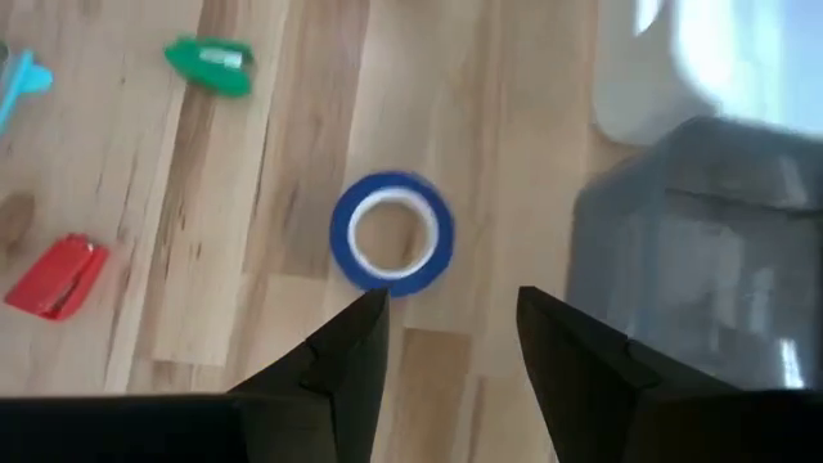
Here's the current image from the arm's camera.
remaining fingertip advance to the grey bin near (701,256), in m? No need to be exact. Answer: 0.13 m
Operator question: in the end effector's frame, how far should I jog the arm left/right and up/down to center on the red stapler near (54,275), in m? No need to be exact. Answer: Left by 0.18 m, down by 0.03 m
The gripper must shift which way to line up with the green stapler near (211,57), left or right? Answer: Left
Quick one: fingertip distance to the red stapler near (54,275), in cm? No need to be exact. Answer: 19 cm
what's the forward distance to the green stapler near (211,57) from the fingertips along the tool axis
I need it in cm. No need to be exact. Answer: 13 cm
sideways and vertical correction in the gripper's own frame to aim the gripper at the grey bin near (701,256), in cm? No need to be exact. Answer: Right by 16 cm, down by 5 cm
